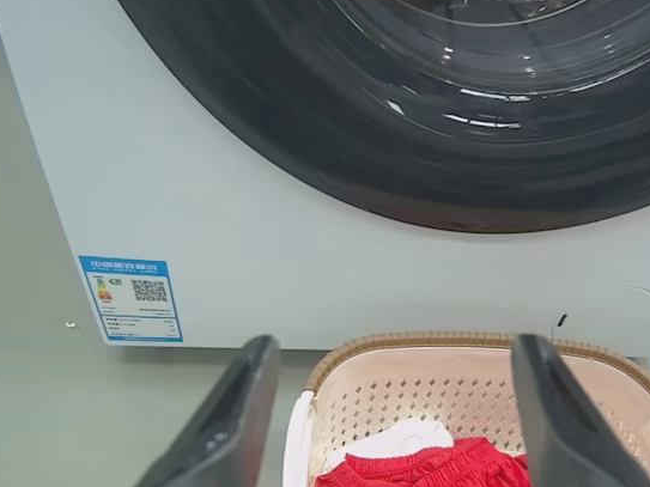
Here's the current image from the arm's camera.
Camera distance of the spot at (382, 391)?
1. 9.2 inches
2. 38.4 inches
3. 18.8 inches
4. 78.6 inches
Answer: 3
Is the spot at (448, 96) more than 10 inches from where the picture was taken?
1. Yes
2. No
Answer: 1
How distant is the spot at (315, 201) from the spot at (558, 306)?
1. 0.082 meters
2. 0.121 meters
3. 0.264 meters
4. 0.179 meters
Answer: 3
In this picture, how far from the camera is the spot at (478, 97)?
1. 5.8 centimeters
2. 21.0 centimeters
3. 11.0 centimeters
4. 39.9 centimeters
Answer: 4
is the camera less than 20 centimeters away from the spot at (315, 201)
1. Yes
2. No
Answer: 2
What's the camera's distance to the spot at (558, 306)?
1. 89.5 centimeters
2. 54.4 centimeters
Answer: 2
